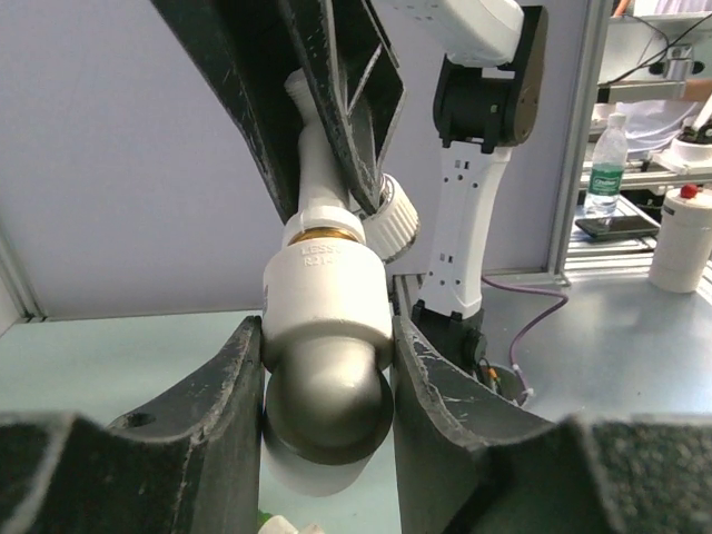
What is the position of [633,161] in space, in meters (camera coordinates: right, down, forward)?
(0.780, -0.296, 1.359)

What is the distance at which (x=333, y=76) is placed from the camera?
0.541 ft

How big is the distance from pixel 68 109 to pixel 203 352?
0.454 meters

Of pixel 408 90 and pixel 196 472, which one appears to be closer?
pixel 196 472

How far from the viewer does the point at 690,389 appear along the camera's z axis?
63.9 centimetres

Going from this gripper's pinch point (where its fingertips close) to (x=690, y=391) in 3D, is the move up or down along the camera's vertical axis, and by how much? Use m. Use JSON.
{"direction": "down", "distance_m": 0.145}

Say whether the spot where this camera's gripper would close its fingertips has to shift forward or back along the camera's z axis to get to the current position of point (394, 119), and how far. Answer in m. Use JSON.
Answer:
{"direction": "forward", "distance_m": 0.056}

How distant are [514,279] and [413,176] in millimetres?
276

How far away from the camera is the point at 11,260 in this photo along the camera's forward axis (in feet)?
2.876

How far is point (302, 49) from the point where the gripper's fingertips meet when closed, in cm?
9.7

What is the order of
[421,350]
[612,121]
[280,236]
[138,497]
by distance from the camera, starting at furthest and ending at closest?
[612,121] > [280,236] > [421,350] > [138,497]

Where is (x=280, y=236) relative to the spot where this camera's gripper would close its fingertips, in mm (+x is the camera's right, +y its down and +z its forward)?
(-134, -75, 741)

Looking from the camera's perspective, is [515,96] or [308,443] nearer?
[308,443]

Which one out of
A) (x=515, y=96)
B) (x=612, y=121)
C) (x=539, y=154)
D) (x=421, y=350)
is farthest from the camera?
(x=612, y=121)

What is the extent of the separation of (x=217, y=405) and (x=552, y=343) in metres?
0.738

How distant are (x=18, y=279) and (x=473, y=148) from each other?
878mm

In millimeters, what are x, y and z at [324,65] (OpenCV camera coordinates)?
(-11, -70, 165)

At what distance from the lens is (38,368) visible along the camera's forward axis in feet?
2.478

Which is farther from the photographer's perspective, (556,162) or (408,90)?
(556,162)

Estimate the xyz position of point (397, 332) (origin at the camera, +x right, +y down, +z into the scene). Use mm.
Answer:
(11, 17, 128)

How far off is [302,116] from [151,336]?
0.724 metres

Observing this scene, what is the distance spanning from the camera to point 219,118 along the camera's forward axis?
2.566 ft

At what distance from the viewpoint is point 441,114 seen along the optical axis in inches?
19.91

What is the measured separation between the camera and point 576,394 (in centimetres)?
64.1

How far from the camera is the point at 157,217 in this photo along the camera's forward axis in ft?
2.826

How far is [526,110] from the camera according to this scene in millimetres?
481

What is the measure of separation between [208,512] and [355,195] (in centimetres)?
11.7
